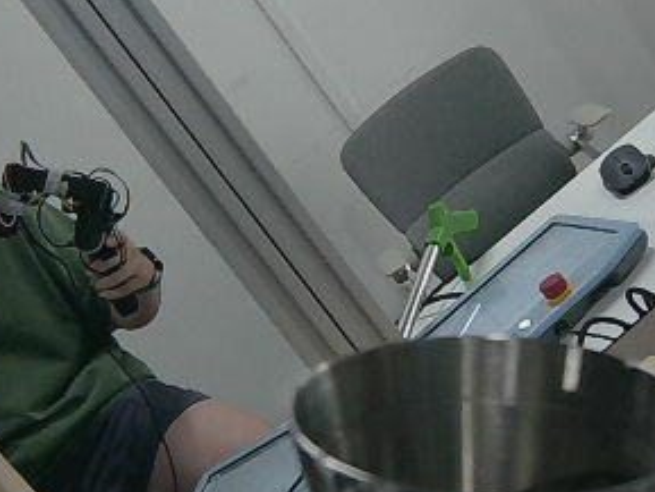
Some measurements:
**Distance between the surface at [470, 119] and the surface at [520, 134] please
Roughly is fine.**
12 cm

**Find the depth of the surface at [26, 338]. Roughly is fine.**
171 cm

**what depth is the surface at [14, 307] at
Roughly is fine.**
171 cm

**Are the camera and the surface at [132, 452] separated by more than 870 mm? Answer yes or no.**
yes

